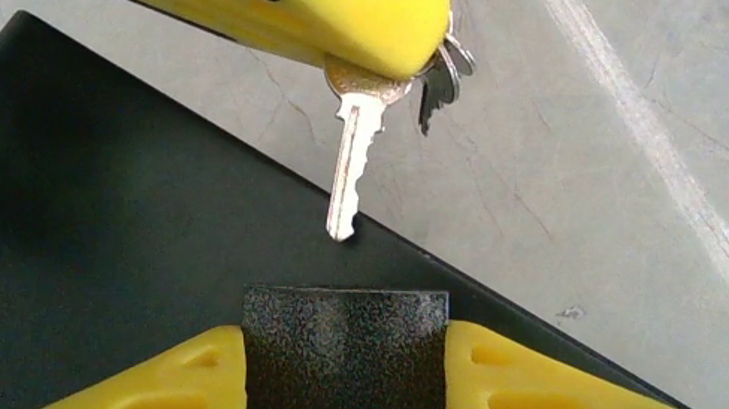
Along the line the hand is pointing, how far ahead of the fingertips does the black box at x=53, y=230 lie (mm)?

28

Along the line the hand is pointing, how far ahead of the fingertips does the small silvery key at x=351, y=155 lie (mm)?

23

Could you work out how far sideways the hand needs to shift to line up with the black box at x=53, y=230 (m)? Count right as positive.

-0.06

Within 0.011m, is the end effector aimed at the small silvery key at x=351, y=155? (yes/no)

no

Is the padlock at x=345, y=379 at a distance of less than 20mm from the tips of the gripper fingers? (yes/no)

yes

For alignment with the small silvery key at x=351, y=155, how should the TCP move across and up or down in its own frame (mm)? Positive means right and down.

[1, -25]

